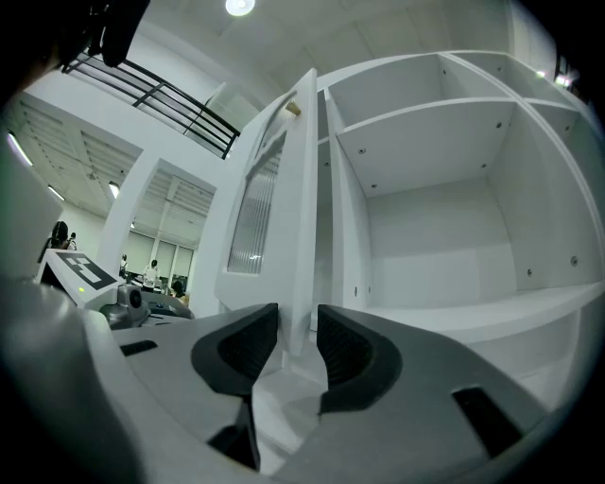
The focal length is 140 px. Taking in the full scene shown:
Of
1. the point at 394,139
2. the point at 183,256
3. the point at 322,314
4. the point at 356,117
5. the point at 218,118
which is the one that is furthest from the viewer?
the point at 183,256

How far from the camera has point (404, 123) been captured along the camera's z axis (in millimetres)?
182

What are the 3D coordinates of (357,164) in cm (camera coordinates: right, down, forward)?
(13.2, -16.8, 29.7)

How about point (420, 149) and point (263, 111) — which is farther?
point (263, 111)

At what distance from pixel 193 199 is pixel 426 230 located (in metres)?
3.131

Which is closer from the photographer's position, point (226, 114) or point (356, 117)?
point (356, 117)

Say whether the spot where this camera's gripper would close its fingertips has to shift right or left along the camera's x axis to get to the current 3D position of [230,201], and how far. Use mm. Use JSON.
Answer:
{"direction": "left", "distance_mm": 616}

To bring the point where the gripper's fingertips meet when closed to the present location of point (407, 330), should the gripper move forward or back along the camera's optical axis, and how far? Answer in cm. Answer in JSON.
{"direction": "back", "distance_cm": 5.4}

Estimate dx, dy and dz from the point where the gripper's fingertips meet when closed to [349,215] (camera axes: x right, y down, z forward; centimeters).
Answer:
(8.2, -8.7, 10.7)

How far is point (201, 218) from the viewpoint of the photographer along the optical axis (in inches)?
116.78

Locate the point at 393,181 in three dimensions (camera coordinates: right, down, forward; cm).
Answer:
(25.1, -14.8, 33.3)

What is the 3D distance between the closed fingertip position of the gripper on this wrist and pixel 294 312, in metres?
0.008

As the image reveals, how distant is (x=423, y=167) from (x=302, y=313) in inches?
15.87

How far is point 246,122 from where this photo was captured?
312.5 centimetres

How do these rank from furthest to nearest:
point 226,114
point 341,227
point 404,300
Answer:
point 226,114 > point 404,300 > point 341,227

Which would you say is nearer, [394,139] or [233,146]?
[394,139]

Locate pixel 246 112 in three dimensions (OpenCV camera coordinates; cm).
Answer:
(-139.6, -319.5, 282.9)

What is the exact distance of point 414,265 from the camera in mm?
294

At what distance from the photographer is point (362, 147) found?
25.4 centimetres

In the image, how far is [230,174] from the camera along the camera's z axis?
58.29 inches

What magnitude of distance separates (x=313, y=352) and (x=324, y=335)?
0.394 m

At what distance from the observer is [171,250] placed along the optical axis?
472.0 cm

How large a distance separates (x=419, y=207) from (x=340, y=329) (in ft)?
1.352

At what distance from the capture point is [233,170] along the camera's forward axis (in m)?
1.431

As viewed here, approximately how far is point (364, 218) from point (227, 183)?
155.0cm

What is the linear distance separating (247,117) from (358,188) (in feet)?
14.184

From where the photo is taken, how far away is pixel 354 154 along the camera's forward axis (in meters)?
0.274
